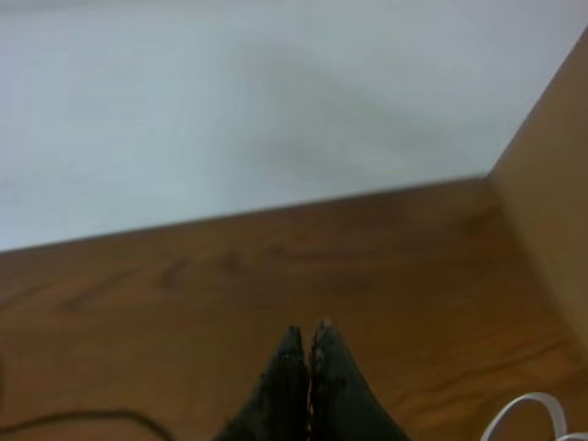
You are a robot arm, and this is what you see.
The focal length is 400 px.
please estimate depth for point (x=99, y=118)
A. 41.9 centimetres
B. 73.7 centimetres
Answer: A
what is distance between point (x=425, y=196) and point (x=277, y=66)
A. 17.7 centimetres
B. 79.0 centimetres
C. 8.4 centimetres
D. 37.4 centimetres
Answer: D
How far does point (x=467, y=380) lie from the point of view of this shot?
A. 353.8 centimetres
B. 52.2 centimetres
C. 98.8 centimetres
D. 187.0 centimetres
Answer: B
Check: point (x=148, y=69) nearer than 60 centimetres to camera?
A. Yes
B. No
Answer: A
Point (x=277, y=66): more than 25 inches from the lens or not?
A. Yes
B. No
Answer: B
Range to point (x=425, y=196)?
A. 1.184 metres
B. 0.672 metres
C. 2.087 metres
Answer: B
